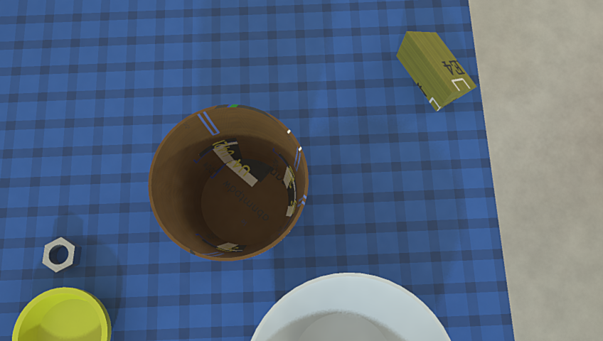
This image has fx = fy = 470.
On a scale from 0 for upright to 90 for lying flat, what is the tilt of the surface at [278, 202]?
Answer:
90°
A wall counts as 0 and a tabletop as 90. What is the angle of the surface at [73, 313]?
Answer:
90°
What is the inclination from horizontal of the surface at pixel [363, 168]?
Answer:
0°
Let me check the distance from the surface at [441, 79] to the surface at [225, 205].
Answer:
164 millimetres
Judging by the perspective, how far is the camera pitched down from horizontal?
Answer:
77°
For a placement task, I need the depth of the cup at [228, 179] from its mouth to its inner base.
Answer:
71 millimetres
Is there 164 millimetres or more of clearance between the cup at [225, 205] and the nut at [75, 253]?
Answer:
no
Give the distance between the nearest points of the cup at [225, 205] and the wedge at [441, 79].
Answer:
109 millimetres
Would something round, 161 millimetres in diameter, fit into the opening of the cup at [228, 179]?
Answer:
no
